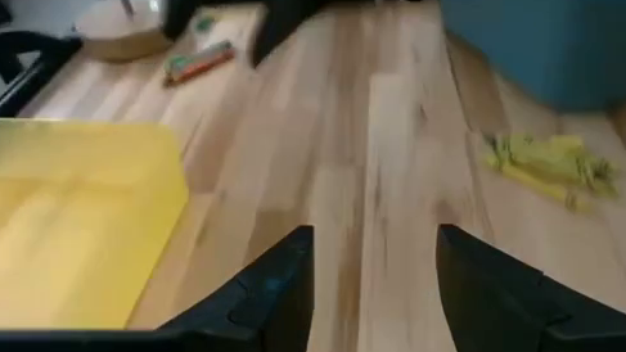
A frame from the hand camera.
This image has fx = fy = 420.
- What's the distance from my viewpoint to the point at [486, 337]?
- 3.0in
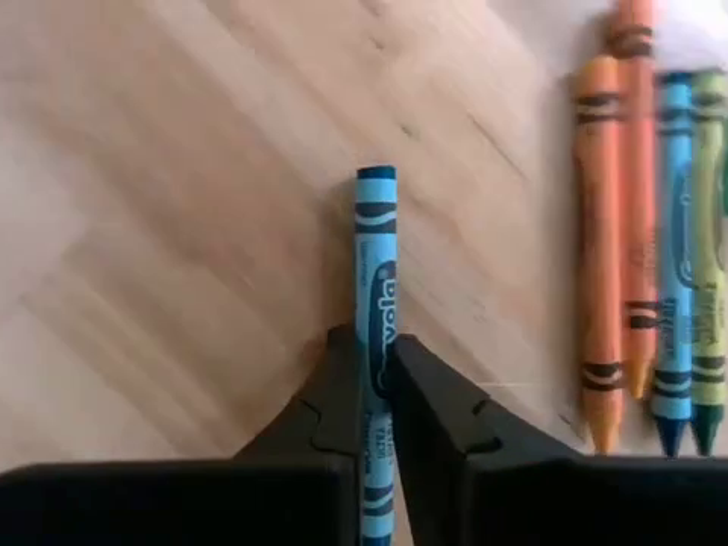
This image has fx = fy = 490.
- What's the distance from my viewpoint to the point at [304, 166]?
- 4.2in
